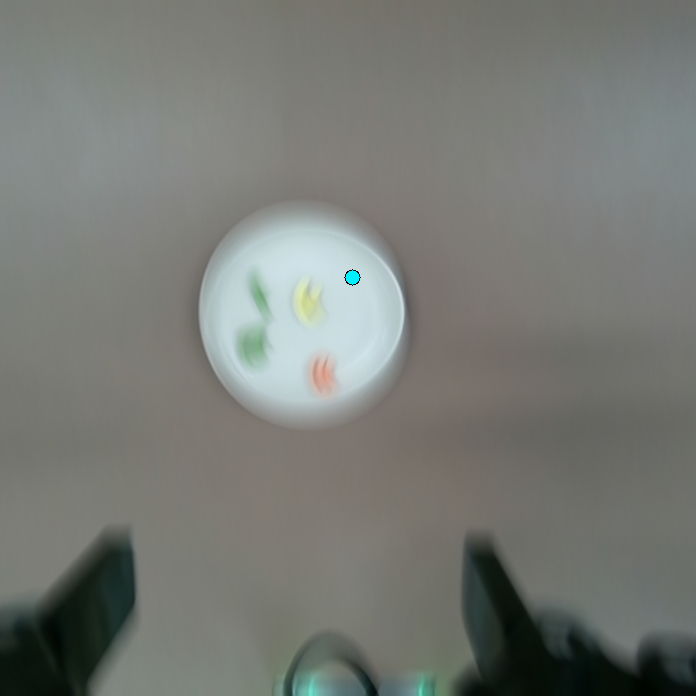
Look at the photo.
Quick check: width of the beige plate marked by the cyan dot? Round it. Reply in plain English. Around 0.20 m across.
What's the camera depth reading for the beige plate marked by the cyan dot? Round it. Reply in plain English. The beige plate marked by the cyan dot sits about 0.56 m away.
